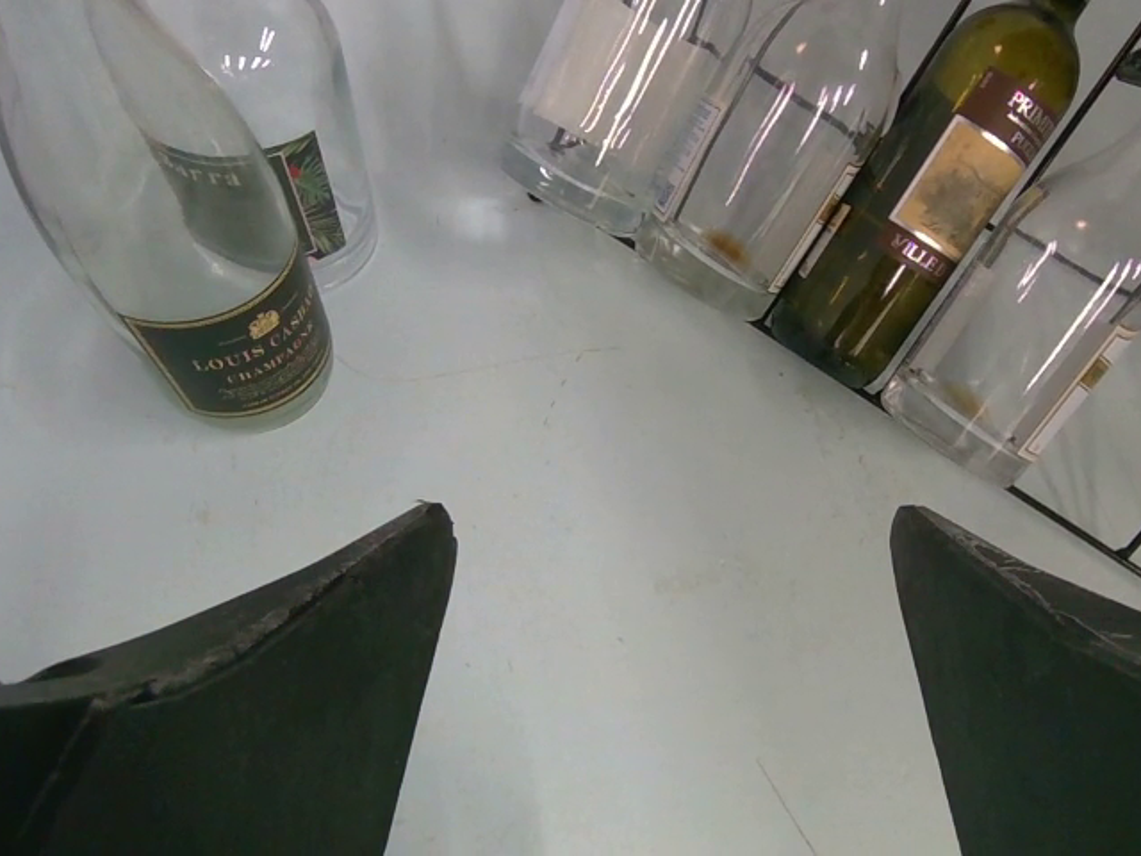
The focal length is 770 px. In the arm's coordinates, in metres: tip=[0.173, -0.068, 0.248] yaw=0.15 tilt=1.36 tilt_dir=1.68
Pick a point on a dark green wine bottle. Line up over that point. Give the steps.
Dark green wine bottle: pixel (985, 106)
Going straight down, the gripper lands at: (571, 697)
Error right in the picture ≈ 0.175 m
Error up in the picture ≈ 0.259 m
Picture right, in the arm's axes = (cos(yaw), sin(yaw)) = (cos(0.15), sin(0.15)) = (0.989, 0.149)
Picture up, in the arm's axes = (-sin(yaw), cos(yaw)) = (-0.149, 0.989)
Move = error right × picture right + error up × picture up = 0.175 × (0.989, 0.149) + 0.259 × (-0.149, 0.989) = (0.134, 0.282) m
Target = tip + move = (0.173, -0.068) + (0.134, 0.282) = (0.307, 0.214) m
Distance to move = √(0.134² + 0.282²) = 0.312 m
Lined up already (within 0.02 m)? 0.312 ≥ 0.02, so no
